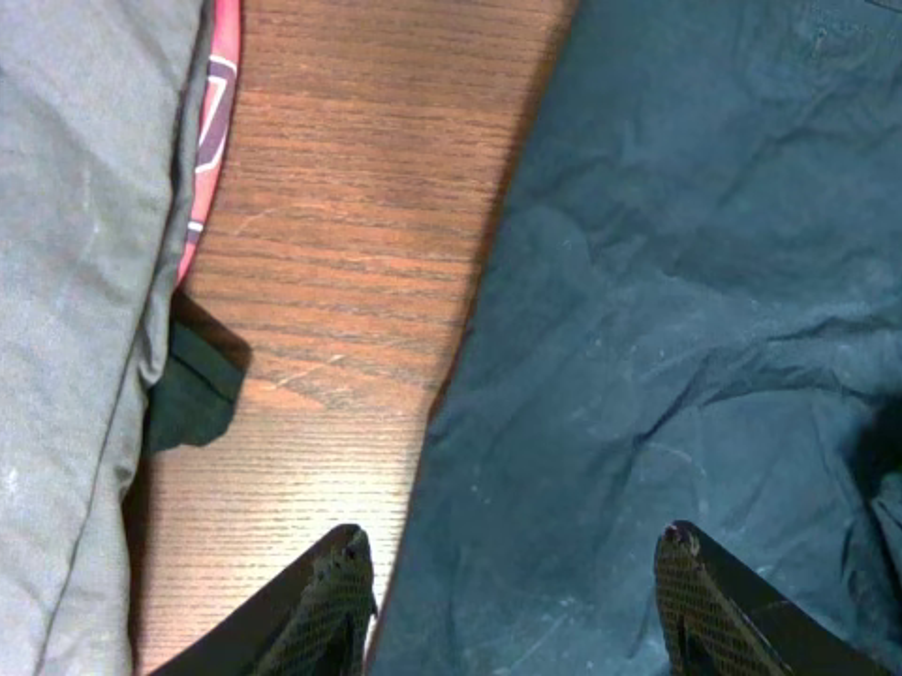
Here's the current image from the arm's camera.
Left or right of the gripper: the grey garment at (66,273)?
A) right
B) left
B

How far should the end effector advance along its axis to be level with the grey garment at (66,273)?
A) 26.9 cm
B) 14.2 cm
B

